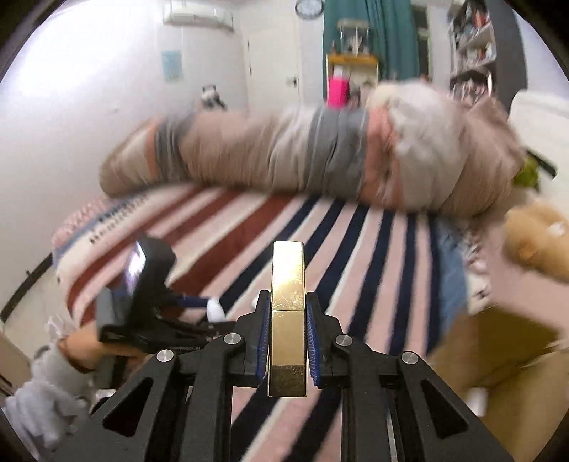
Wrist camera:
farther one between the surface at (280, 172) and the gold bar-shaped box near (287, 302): The surface at (280, 172).
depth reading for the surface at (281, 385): 90 mm.
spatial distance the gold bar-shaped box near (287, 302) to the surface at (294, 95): 3327 mm.
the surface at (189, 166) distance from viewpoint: 682 mm.
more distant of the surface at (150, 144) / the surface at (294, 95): The surface at (294, 95).
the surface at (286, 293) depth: 115 mm.
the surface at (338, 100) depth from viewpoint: 2106 mm.
